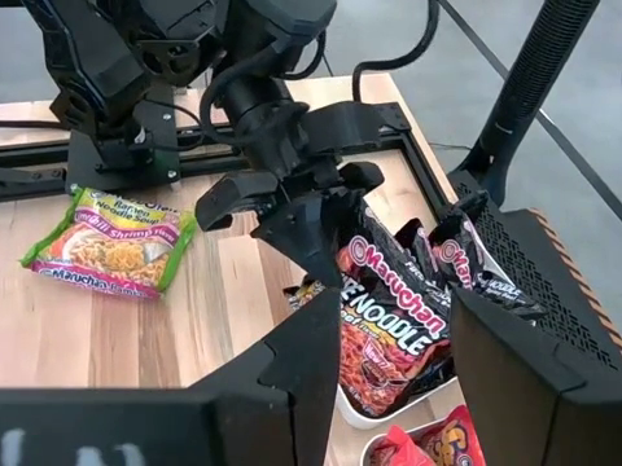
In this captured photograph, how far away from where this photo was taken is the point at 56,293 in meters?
0.455

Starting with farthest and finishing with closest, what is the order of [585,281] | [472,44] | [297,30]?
[472,44] > [585,281] > [297,30]

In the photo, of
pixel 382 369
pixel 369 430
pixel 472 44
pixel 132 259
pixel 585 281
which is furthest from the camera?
pixel 472 44

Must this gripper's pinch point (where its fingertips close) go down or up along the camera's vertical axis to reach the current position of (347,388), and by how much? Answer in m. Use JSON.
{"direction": "down", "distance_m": 0.111}

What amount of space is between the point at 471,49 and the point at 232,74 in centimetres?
237.9

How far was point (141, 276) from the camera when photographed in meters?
0.436

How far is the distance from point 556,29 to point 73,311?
1302 millimetres

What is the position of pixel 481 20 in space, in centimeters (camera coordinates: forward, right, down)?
(248.7, 105.9, -132.8)

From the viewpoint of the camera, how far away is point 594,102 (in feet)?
6.796

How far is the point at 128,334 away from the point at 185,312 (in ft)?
0.184

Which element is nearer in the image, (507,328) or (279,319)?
(507,328)

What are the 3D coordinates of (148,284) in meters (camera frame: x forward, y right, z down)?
(0.435, -0.160, 0.051)

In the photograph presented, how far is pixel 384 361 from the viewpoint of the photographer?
313 mm

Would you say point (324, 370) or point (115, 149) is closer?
point (324, 370)

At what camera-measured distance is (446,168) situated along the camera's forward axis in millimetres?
1729

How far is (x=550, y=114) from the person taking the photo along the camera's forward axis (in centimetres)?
199.9

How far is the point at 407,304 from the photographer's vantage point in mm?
308

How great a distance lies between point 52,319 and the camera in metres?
0.439

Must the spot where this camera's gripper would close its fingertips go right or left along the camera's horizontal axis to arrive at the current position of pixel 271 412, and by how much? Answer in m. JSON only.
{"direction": "left", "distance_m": 0.027}

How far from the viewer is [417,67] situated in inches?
84.67

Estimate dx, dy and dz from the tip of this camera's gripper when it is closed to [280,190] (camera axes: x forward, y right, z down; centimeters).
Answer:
(19.6, -4.3, -4.9)

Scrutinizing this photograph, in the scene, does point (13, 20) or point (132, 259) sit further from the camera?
point (13, 20)

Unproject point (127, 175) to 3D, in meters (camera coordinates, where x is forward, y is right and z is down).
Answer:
(0.522, -0.216, -0.069)

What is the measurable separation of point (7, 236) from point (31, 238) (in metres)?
0.026

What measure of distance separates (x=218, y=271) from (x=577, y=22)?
3.914 feet

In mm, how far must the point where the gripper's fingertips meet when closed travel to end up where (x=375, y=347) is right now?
221

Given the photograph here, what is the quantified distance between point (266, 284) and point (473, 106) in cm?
186.5
